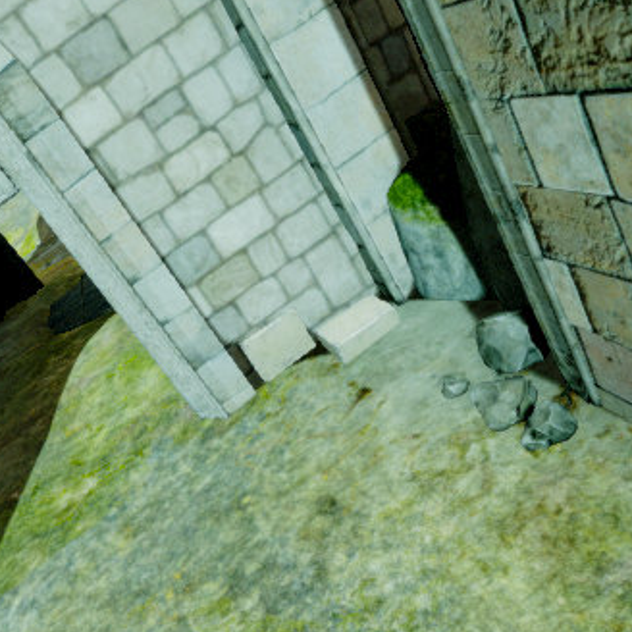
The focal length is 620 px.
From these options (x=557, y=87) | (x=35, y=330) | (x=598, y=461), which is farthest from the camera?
(x=35, y=330)

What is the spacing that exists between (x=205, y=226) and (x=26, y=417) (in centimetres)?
479

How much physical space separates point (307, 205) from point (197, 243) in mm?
985

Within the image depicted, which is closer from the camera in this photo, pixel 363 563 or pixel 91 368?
pixel 363 563

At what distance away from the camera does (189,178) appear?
4.83 meters

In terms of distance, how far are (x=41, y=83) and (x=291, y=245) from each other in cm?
230

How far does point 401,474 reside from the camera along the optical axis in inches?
151

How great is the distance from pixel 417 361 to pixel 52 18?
3.56m

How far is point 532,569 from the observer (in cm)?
297

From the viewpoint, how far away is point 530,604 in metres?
2.84

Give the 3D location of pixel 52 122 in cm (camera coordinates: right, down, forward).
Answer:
(-191, -139, 427)

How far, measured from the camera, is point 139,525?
475 centimetres

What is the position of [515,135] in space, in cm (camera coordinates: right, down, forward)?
(79, -73, 273)

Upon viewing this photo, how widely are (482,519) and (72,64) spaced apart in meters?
3.98

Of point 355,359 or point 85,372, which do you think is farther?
point 85,372

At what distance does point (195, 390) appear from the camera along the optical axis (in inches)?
213

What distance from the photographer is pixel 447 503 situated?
350 centimetres

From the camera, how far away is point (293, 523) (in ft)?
12.9

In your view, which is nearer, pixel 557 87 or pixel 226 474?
pixel 557 87

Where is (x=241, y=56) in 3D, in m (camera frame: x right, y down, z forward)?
(-0.60, -1.95, 4.74)

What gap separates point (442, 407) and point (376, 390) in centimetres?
63

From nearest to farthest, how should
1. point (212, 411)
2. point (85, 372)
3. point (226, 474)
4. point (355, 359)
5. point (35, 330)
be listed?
point (226, 474), point (355, 359), point (212, 411), point (85, 372), point (35, 330)

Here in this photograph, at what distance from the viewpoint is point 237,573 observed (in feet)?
12.4
